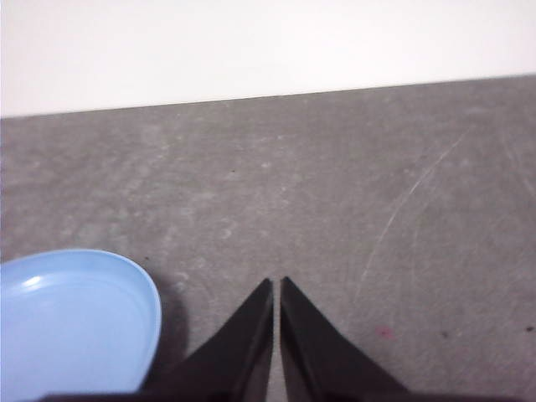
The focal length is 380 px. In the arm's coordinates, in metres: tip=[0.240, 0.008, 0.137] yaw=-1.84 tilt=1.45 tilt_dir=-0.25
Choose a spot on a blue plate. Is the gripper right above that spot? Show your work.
Blue plate: pixel (80, 309)
Going straight down, the gripper lands: below the image
Error right in the image ≈ -0.166 m
Error up in the image ≈ 0.119 m
Image right, in the arm's axes = (cos(yaw), sin(yaw)) = (cos(-1.84), sin(-1.84)) = (-0.266, -0.964)
Image up, in the arm's axes = (-sin(yaw), cos(yaw)) = (0.964, -0.266)
Move = error right * image right + error up * image up = -0.166 * (-0.266, -0.964) + 0.119 * (0.964, -0.266) = (0.159, 0.128) m
New position = tip + move = (0.240, 0.008) + (0.159, 0.128) = (0.399, 0.136) m
Distance to move = sqrt(0.159^2 + 0.128^2) = 0.204 m
Lined up (within 0.02 m)? 0.204 >= 0.02, so no
